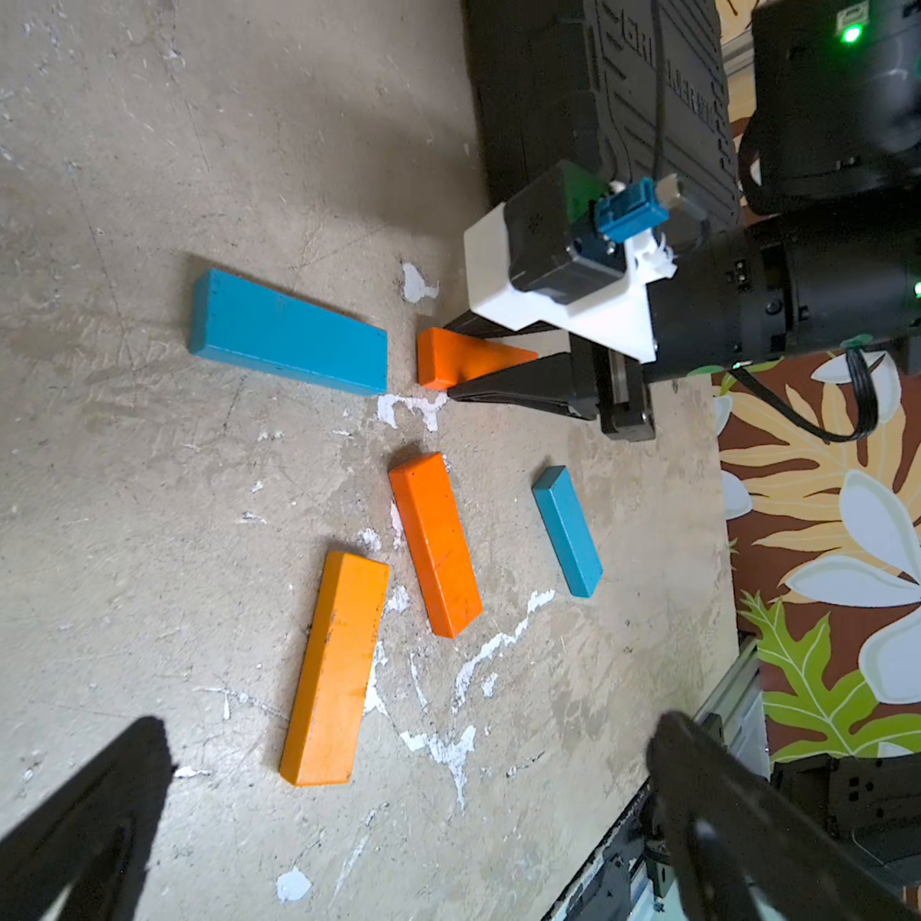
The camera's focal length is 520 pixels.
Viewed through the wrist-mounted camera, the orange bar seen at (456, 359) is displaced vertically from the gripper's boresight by 0.2 centimetres up.
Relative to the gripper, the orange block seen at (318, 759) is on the left.
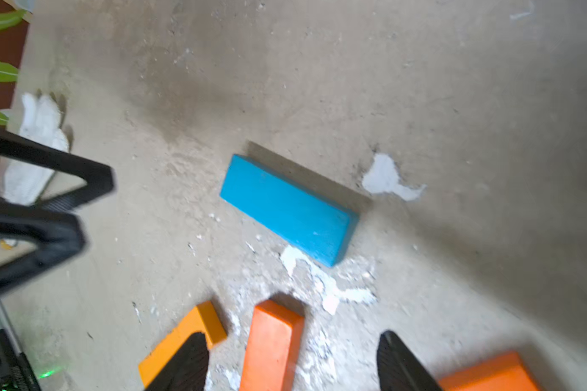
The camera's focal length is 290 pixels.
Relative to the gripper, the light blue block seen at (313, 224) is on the right.
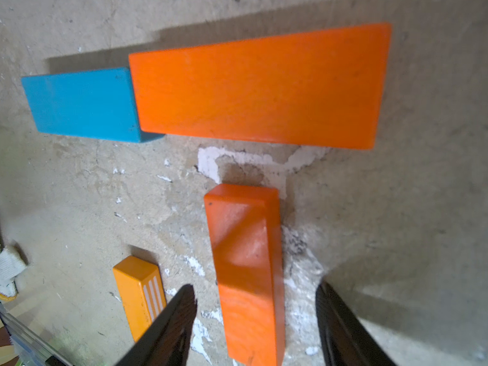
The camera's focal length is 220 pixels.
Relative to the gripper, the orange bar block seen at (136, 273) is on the left.
